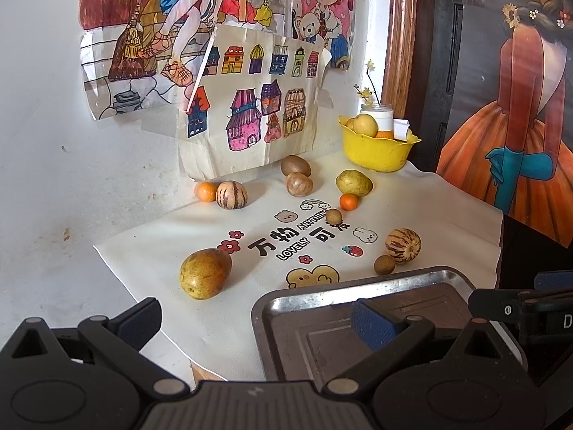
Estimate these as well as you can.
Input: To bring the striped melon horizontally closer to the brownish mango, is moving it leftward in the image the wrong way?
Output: no
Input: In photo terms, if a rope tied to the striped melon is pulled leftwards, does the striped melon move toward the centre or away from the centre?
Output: toward the centre
